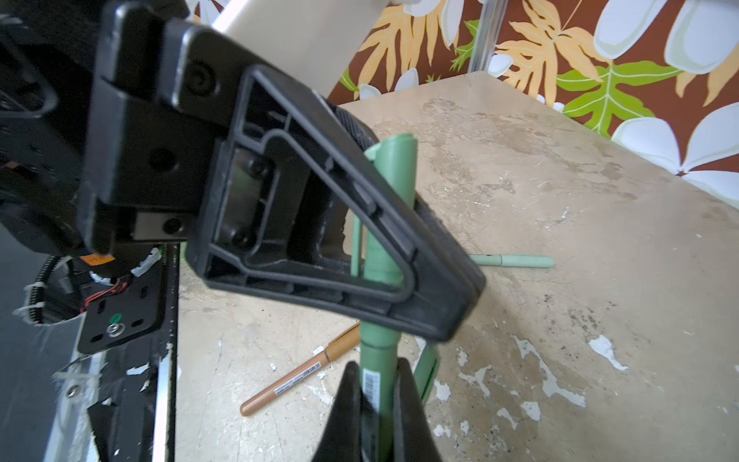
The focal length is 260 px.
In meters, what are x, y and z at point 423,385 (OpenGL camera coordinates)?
(0.047, -0.126, -0.226)

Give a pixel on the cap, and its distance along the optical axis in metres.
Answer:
(393, 179), 0.075 metres

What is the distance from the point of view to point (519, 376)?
236 mm

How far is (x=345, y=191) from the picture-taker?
0.221ft

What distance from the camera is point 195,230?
0.084m

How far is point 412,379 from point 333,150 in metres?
0.066

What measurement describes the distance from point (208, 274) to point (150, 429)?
23.8 cm

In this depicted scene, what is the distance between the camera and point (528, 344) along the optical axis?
0.252m

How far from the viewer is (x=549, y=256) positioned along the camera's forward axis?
315 mm

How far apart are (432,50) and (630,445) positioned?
71.3 cm

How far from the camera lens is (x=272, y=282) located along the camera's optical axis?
0.081 meters

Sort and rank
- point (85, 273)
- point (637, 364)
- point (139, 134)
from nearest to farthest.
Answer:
point (139, 134), point (637, 364), point (85, 273)

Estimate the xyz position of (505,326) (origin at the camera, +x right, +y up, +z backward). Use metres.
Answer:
(0.138, -0.092, -0.264)

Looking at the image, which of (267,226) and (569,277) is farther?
(569,277)

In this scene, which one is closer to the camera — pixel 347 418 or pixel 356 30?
pixel 347 418

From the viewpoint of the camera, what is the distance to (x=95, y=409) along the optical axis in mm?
223

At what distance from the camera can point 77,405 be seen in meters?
0.227

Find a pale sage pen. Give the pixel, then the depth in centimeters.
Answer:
(516,261), 30.3 centimeters

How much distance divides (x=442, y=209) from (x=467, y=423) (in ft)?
0.770
